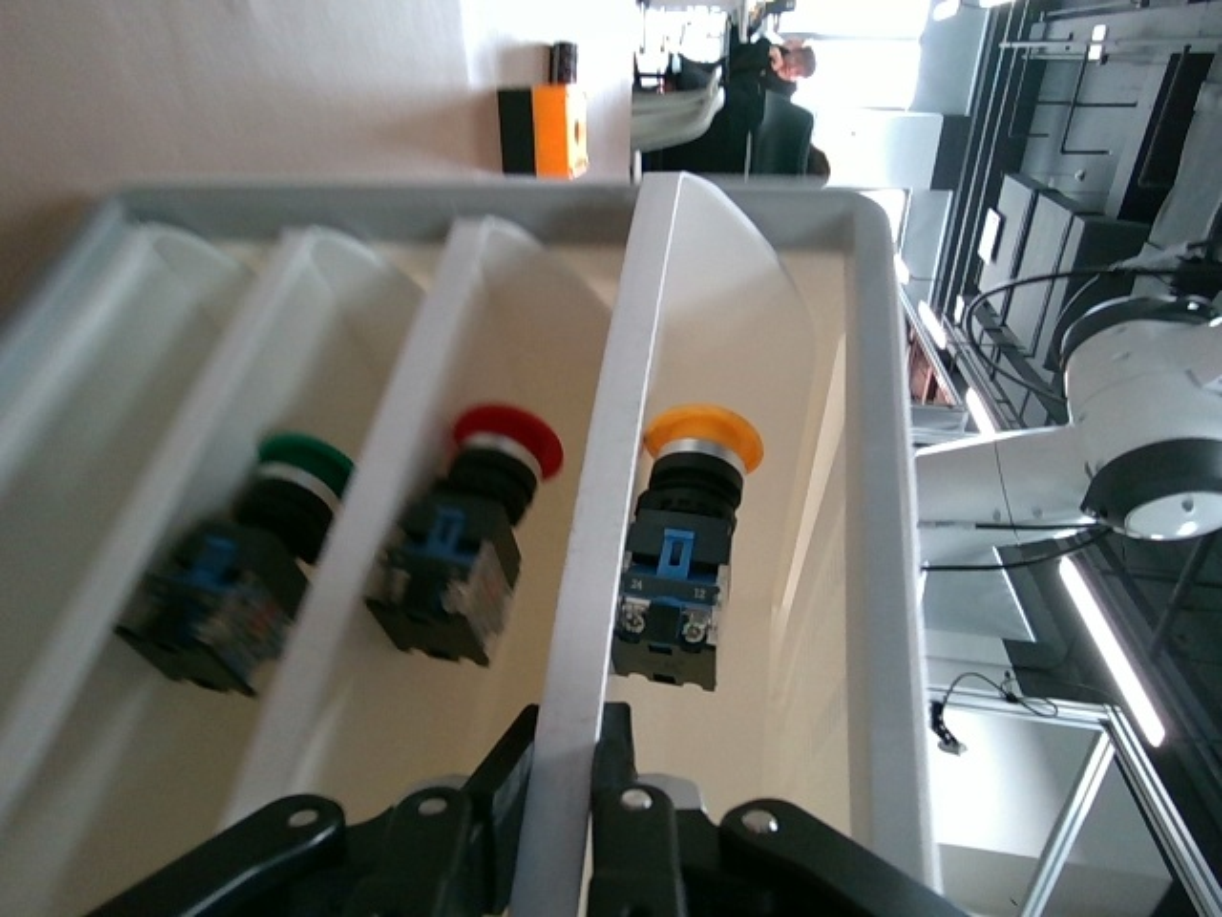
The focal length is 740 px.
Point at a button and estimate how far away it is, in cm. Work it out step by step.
Position in the image: (692, 501)
Edge pixels: (661, 683), (710, 406)
Apparent size = sqrt((710 - 661)**2 + (683 - 406)**2) = 281 px
True size ~ 7.2 cm
Depth = focal length * true size / apparent size = 740 * 7.2 / 281 = 19.0 cm
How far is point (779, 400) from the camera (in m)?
0.248
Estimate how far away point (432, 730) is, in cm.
22.1
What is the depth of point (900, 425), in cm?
18.4
